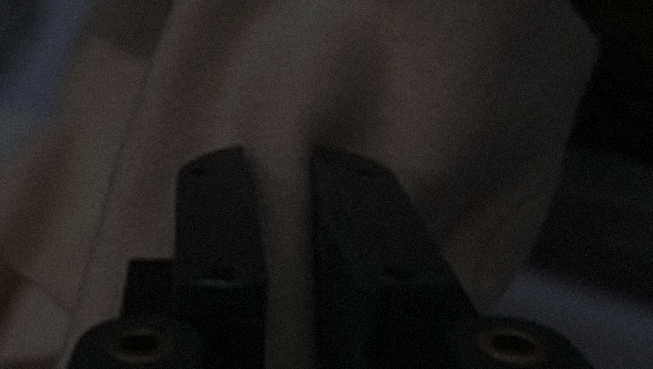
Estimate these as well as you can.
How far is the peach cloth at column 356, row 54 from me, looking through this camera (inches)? about 3.9 inches
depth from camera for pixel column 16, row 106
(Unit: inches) about 9.4 inches
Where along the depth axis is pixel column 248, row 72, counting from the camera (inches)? about 4.0 inches
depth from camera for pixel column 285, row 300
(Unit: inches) about 3.9 inches
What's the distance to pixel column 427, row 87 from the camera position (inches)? about 3.9 inches
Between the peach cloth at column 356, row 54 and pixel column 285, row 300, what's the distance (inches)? about 1.2 inches
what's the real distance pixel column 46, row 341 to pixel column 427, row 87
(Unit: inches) about 4.7 inches
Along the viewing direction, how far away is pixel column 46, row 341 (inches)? about 7.1 inches
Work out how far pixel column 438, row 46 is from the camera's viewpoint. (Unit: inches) about 3.9 inches
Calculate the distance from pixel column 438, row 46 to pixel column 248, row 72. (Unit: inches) about 0.9 inches
